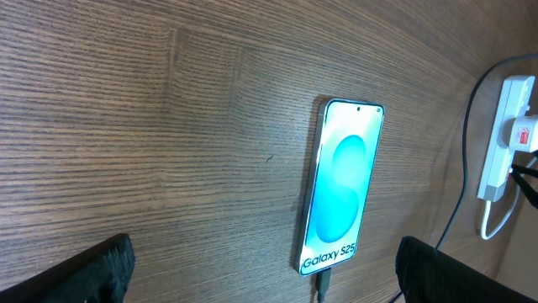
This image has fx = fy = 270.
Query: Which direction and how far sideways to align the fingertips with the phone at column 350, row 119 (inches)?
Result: 2.4 to the right
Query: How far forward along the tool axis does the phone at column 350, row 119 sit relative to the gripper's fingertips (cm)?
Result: 12.6
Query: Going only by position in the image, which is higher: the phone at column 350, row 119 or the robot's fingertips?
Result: the phone at column 350, row 119
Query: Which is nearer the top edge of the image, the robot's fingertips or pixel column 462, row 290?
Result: the robot's fingertips
